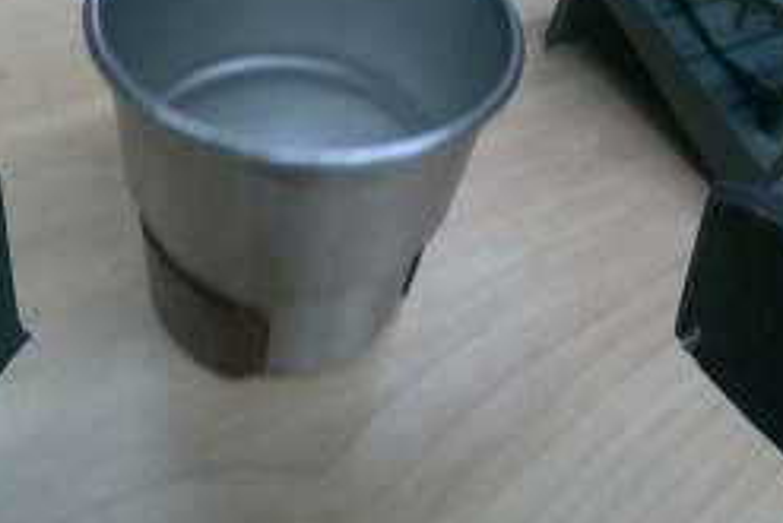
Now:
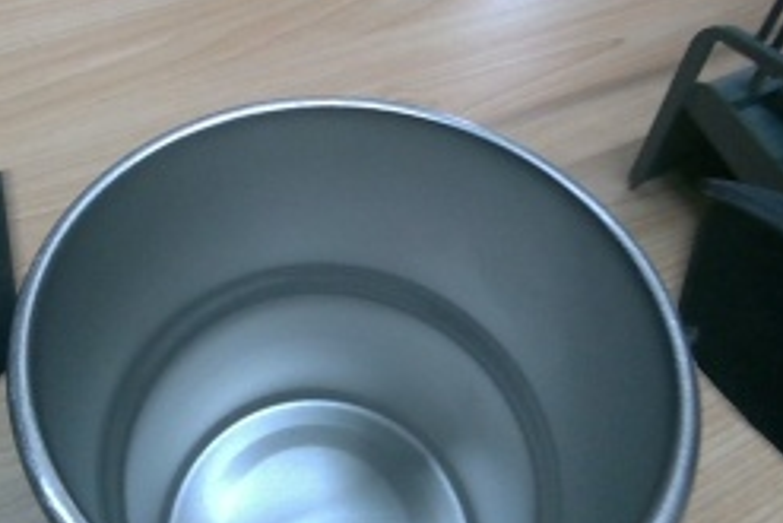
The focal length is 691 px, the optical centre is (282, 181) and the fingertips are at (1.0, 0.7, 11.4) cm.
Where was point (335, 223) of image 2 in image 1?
[301, 5]
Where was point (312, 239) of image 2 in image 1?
[283, 17]
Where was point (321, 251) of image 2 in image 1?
[290, 29]
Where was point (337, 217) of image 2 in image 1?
out of view
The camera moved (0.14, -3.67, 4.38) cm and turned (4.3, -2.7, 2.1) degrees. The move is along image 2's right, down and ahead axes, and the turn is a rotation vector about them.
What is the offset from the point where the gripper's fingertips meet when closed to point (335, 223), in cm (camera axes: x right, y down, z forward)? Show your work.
Same point in image 1: (301, 5)
Lens distortion: small
Corrected for the turn = (301, 5) rotated by (-4.3, 2.7, -2.1) degrees = (328, 58)
Parallax in y = 58 − 223 = -165 px
Pixels from centre = 58 − 181 = -123 px
Depth = (focal length × move down − pixels from centre × move ahead) / parallax = (691 × (-3.67) − (-123) × 4.38) / (-165) = (-2535.97 − (-538.74)) / (-165) = -1997.23 / (-165) = 12.1 cm
Right of the camera = (x − centre x) × depth / focal length = (335 − 282) × 12.1 / 691 = 0.9 cm
Down from the camera = (y − centre y) × depth / focal length = (223 − 181) × 12.1 / 691 = 0.7 cm
From the fingertips = (right, down, depth) − fingertips = (0.9, 0.7, 12.1) − (1.0, 0.7, 11.4) = (-0.1, 0.0, 0.7) cm
Between the fingers? maybe
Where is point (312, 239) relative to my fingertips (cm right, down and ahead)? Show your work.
Same point in image 1: (283, 17)
Lens distortion: small
Corrected for the turn = (283, 17) rotated by (-4.3, 2.7, -2.1) degrees = (310, 70)
Parallax in y = 70 − 239 = -169 px
Pixels from centre = 70 − 181 = -111 px
Depth = (focal length × move down − pixels from centre × move ahead) / parallax = (691 × (-3.67) − (-111) × 4.38) / (-169) = (-2535.97 − (-486.18)) / (-169) = -2049.79 / (-169) = 12.1 cm
Right of the camera = (x − centre x) × depth / focal length = (312 − 282) × 12.1 / 691 = 0.5 cm
Down from the camera = (y − centre y) × depth / focal length = (239 − 181) × 12.1 / 691 = 1.0 cm
From the fingertips = (right, down, depth) − fingertips = (0.5, 1.0, 12.1) − (1.0, 0.7, 11.4) = (-0.5, 0.3, 0.7) cm
Between the fingers? maybe
